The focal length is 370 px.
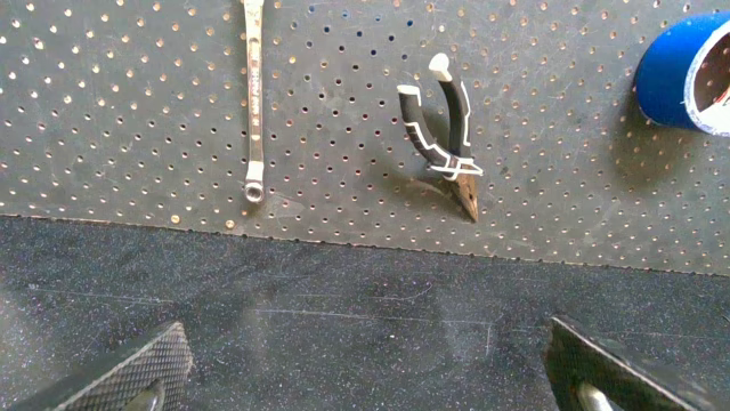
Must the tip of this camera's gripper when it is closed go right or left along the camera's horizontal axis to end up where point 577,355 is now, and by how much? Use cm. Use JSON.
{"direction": "right", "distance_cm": 5.0}

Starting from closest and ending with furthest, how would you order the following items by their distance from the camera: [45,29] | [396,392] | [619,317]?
[396,392]
[45,29]
[619,317]

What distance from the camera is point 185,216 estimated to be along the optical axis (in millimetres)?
356

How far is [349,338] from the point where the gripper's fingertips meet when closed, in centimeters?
19.3

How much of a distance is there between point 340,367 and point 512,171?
0.234 m

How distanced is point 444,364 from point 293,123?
22.8cm

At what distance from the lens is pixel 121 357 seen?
0.239 ft

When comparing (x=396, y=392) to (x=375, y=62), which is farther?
(x=375, y=62)

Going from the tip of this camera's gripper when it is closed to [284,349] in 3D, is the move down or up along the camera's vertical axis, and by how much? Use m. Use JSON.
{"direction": "down", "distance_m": 0.066}

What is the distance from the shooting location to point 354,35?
293mm

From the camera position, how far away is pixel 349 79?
308 mm

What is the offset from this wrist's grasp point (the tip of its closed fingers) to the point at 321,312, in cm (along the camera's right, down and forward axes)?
(-2.9, 4.9, 20.1)

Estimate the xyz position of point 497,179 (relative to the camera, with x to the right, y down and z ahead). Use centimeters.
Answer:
(13.4, -2.6, 35.2)

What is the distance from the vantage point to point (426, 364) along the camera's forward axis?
26.7 cm

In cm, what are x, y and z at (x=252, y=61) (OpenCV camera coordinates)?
(-8.3, -11.5, 29.2)

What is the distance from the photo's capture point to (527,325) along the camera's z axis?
0.312 metres

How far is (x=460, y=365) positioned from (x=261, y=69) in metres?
0.277

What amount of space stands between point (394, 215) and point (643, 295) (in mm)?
264

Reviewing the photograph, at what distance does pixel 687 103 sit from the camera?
280mm

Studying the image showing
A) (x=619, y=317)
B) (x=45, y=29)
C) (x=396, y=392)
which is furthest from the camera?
(x=619, y=317)

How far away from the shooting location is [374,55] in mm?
300

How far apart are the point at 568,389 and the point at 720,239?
1.479 ft

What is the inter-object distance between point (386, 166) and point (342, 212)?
62mm

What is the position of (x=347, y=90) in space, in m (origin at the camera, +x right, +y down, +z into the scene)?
(-0.008, -0.097, 0.311)

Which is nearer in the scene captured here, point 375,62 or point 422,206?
point 375,62

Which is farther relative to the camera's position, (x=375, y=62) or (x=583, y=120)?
(x=583, y=120)

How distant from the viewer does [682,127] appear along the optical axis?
0.307m
